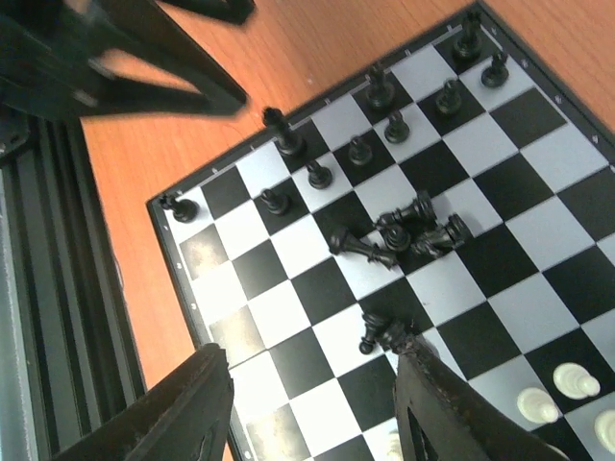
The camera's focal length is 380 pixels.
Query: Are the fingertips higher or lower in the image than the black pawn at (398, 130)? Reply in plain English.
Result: The fingertips are lower in the image.
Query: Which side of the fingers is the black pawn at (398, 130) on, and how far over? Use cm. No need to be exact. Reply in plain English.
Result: The sideways correction needed to align the end effector with the black pawn at (398, 130) is 5 cm to the right.
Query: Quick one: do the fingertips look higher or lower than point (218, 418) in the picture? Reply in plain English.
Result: In the picture, the fingertips appear higher than point (218, 418).
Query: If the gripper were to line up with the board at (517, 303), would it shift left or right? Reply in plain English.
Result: For alignment with the board at (517, 303), the direction of travel is right.
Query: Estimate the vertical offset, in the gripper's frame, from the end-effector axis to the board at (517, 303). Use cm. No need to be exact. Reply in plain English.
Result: The gripper's vertical error to the board at (517, 303), expressed in its own frame, is 5 cm down.
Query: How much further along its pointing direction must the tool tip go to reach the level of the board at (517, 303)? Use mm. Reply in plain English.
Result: The approach-axis offset between the TCP and the board at (517, 303) is 93 mm.
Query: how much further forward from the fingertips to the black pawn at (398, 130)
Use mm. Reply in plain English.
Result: To be level with the black pawn at (398, 130), the gripper must still advance 165 mm.
